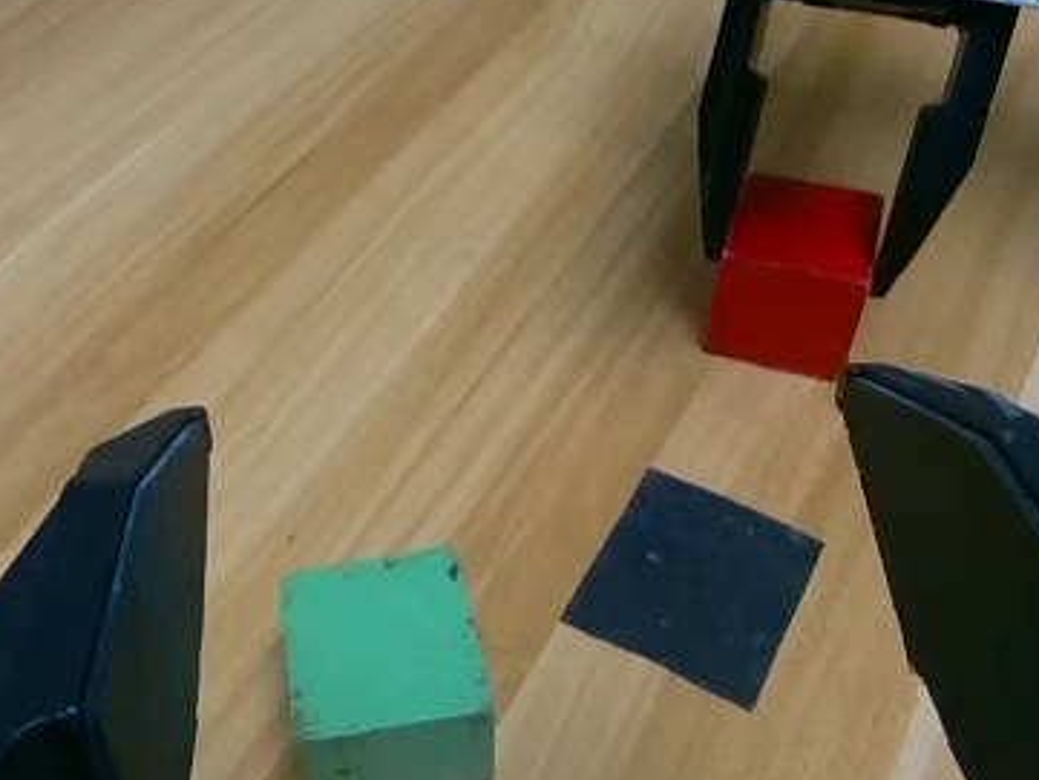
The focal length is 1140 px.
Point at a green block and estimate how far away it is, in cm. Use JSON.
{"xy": [384, 654], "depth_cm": 23.8}
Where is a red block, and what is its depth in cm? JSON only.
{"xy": [795, 280], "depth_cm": 31.1}
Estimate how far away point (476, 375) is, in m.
0.334
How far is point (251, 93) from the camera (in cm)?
43.0
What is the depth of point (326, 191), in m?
0.390
